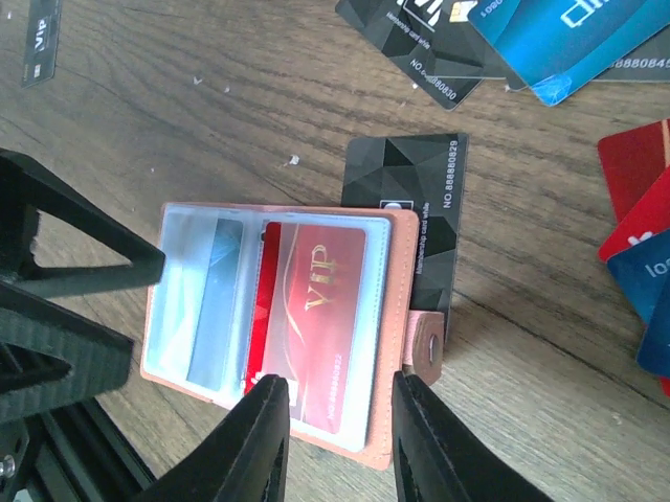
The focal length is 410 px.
gripper close to the black card located at (399,26): should it move right or left to back off?
Answer: Left
Which object is closer to the gripper's fingertips, the red card located at (319,269) or the blue card located at (559,44)?
Answer: The red card
The red card located at (319,269) is the goal: which vertical direction on screen gets the black card located at (399,26) there?
Answer: Down
Looking at this image, if the gripper moves 6 cm forward, will the fingertips travel beyond the black card located at (399,26)? True or false?
Answer: False
